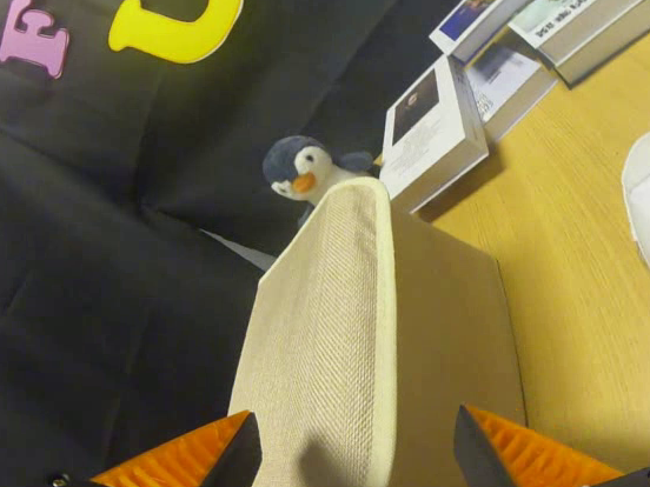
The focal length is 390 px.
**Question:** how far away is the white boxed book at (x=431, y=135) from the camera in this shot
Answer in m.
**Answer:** The camera is 0.447 meters from the white boxed book at (x=431, y=135).

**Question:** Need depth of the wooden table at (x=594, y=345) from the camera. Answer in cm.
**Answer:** About 22.2 centimeters from the camera.

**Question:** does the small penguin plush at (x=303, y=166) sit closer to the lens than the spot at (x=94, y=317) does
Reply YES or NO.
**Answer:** YES

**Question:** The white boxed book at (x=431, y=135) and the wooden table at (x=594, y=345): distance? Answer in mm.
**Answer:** Just about 334 millimeters.

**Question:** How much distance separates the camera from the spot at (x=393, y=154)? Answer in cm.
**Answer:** Roughly 53.8 centimeters from the viewpoint.

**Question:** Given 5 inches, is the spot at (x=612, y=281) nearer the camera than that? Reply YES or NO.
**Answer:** NO

